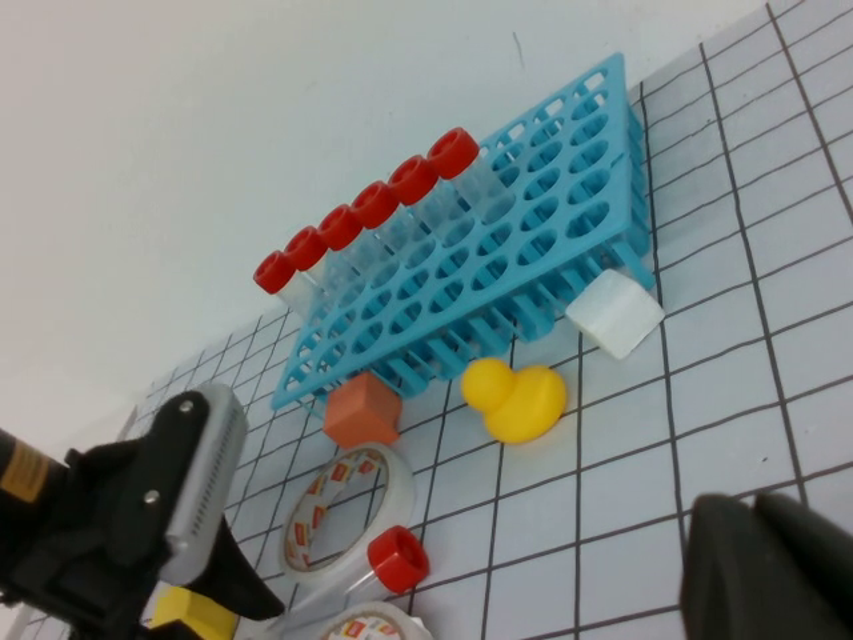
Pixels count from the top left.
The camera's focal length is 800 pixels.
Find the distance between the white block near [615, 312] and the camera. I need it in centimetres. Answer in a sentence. The estimated depth of the white block near [615, 312] from the camera is 40.7 centimetres.
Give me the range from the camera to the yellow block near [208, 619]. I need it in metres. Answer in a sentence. The range from the camera to the yellow block near [208, 619] is 0.471 metres.
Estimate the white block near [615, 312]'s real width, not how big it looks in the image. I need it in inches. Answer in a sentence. To grasp the white block near [615, 312], the gripper must open about 1.5 inches.
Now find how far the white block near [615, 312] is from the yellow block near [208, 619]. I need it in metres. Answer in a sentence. The distance of the yellow block near [208, 619] from the white block near [615, 312] is about 0.290 metres.
